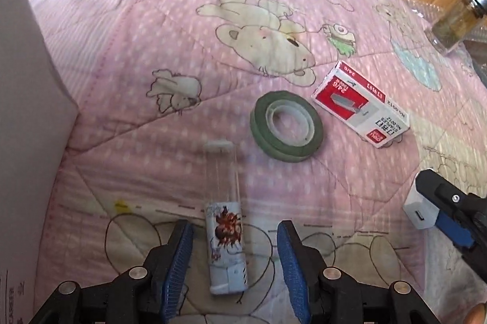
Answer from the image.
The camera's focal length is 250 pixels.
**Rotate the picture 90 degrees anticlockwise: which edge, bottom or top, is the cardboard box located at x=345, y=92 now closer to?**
Top

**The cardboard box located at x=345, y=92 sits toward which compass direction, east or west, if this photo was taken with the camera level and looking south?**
West

